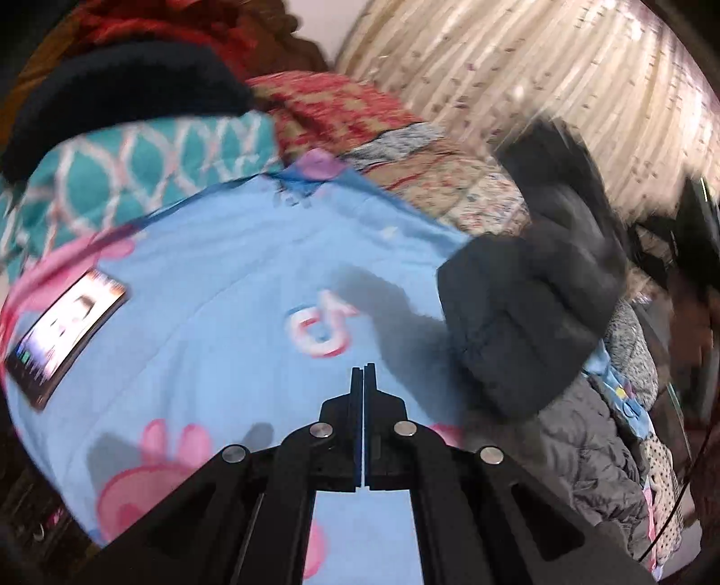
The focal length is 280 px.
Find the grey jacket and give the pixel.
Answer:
(581, 450)

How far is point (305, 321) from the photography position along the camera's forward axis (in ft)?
0.97

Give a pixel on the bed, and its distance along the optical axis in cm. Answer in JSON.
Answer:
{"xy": [216, 279], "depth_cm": 28.1}

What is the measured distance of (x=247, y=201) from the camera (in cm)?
43.0

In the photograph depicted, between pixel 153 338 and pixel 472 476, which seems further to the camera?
pixel 153 338

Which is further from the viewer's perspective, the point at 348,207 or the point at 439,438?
the point at 348,207

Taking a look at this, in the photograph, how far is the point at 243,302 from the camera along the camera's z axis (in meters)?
0.28

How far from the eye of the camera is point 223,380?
20.5 centimetres

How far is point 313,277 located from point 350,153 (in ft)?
1.27

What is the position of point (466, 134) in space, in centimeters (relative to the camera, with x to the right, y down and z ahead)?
(48.0, -77.7, 101.2)

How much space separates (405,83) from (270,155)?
95.4 cm

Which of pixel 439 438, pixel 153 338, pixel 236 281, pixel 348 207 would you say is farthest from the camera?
pixel 348 207

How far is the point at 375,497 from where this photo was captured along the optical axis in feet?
0.59

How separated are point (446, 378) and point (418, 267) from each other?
9.59 inches

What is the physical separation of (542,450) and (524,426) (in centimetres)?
4.7

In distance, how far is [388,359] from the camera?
0.998ft

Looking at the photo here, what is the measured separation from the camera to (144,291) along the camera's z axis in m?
0.22

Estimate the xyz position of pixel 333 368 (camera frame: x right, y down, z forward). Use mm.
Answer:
(-26, 61, 265)

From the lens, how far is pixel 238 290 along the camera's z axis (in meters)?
0.28
